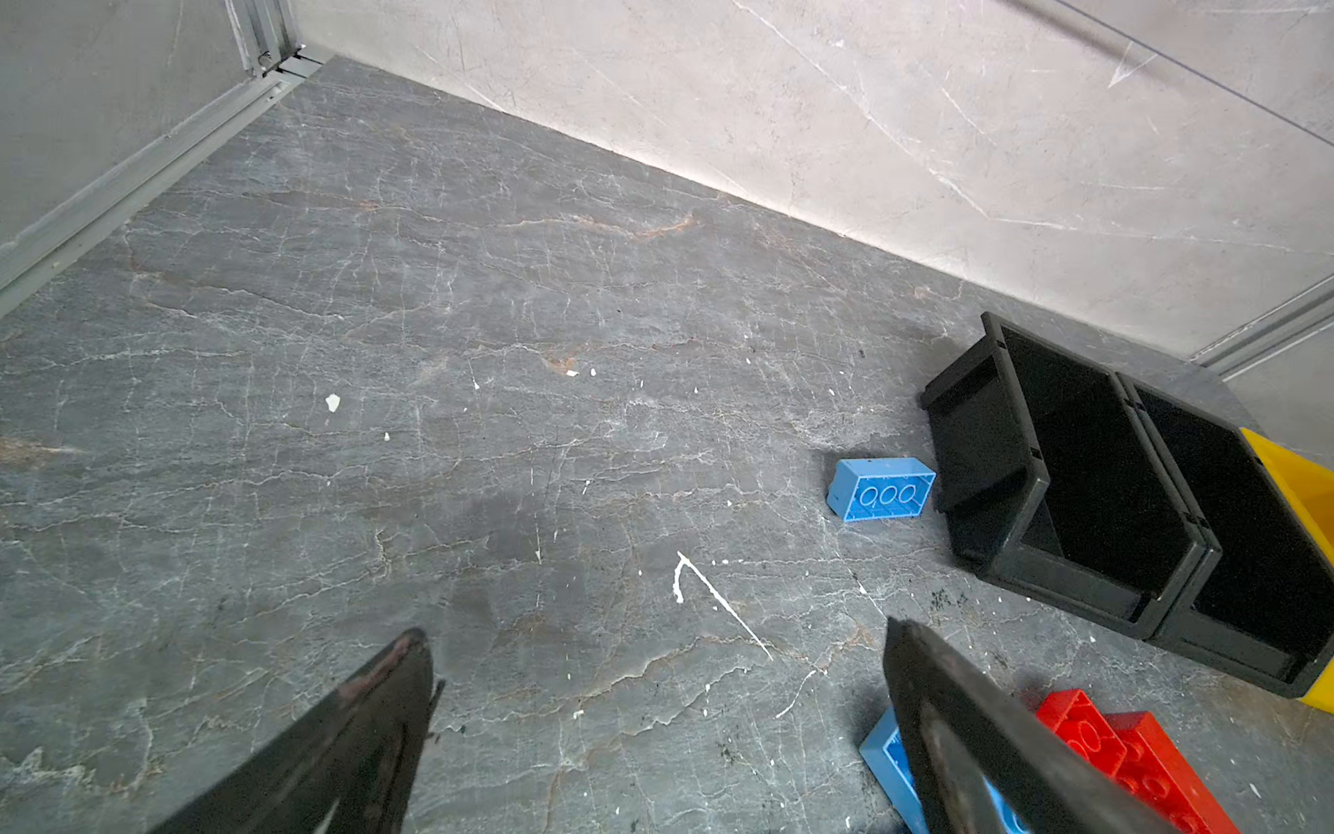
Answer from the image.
1. If the outer black bin at (1063,505) were slid sideways to the nearer side edge of the photo, which edge would it reach, right or left?
right
2. To describe the outer black bin at (1063,505) compared to the blue lego at (877,488) in real life, which word is inaccurate, smaller or bigger?
smaller
